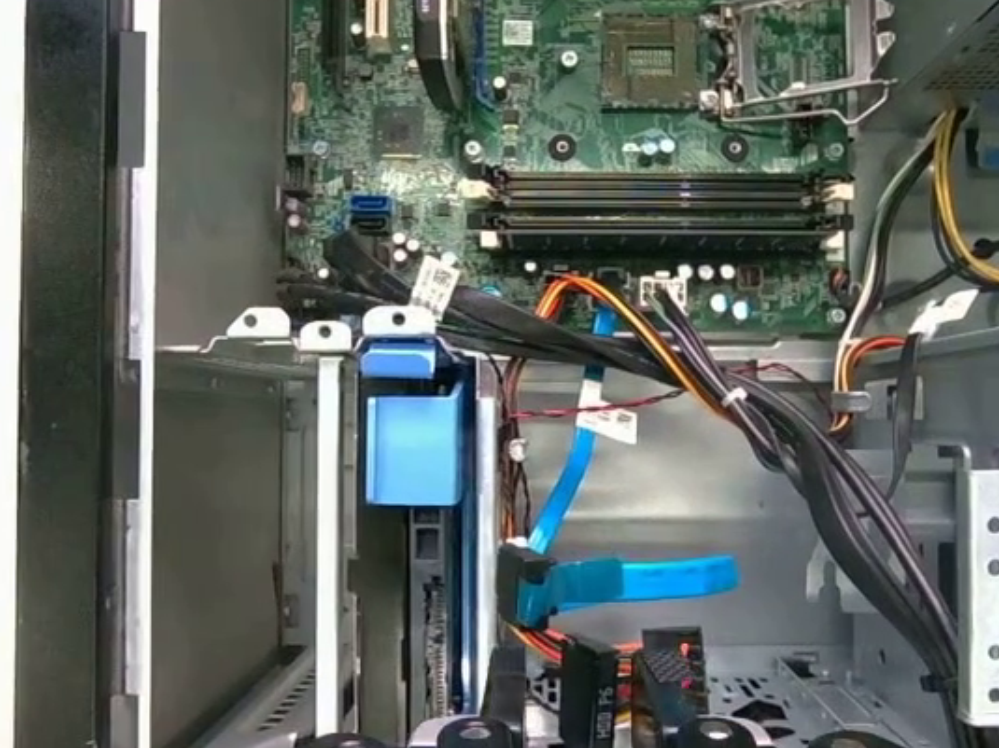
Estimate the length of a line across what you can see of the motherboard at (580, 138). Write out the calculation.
True size ≈ 24.5 cm
Endpoints: (288, 138), (846, 138)
Size in pixels = 846 - 288 = 558 px
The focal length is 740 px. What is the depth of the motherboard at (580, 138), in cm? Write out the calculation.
Depth = focal length * true size / size in pixels = 740 * 24.5 / 558 = 32.5 cm
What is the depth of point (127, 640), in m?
0.17
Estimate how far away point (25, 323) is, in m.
0.16
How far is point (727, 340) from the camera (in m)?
0.33
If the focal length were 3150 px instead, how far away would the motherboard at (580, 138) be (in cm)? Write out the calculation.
Depth = focal length * true size / size in pixels = 3150 * 24.5 / 558 = 138.3 cm
